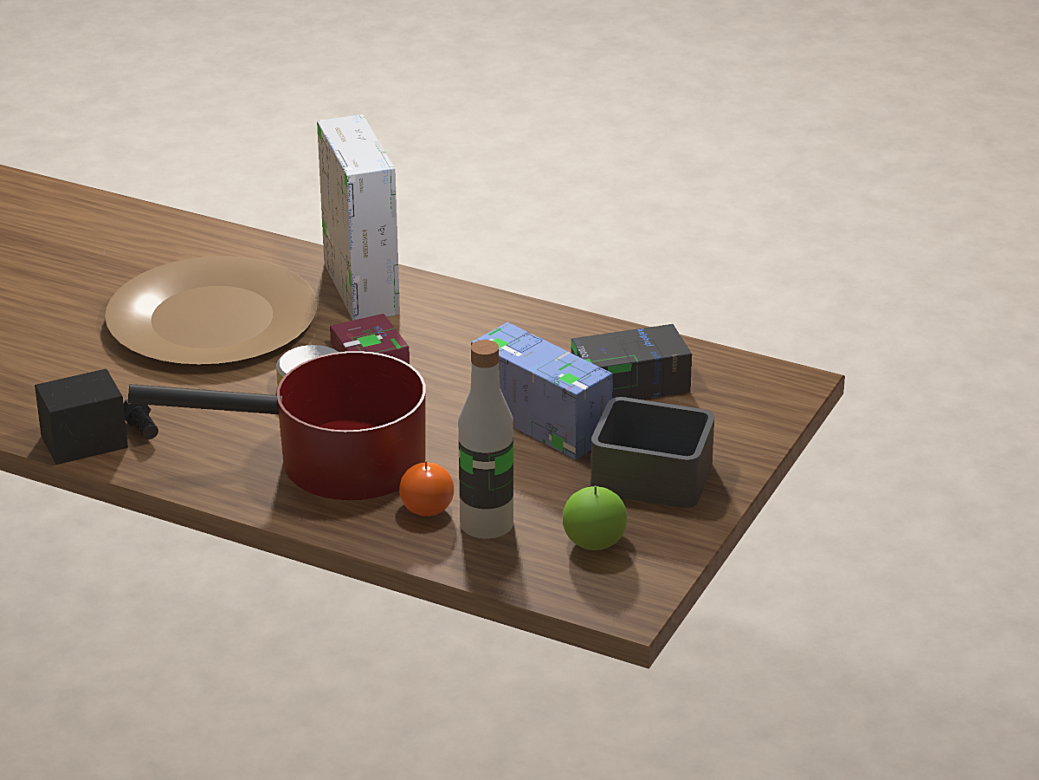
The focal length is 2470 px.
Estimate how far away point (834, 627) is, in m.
3.67
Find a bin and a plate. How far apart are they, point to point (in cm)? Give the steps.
Bin: at (653, 451), depth ~ 276.6 cm
Plate: at (210, 309), depth ~ 314.9 cm
Difference across the image ~ 57.0 cm
Depth difference = 314.9 - 276.6 = 38.3 cm
Straight-line distance = sqrt(difference across the image**2 + depth difference**2) = sqrt(57.0**2 + 38.3**2) = 68.7 cm
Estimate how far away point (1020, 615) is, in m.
3.69
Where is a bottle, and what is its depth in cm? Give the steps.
Location: (486, 450)
Edges: (458, 438), (513, 438)
Apparent span = 513 - 458 = 55 px
Physical span ~ 5.9 cm
Depth = focal length * physical span / apparent span = 2470 * 5.9 / 55 = 265.0 cm
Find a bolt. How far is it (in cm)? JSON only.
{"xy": [140, 419], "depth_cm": 290.0}
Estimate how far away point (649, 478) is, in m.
2.78
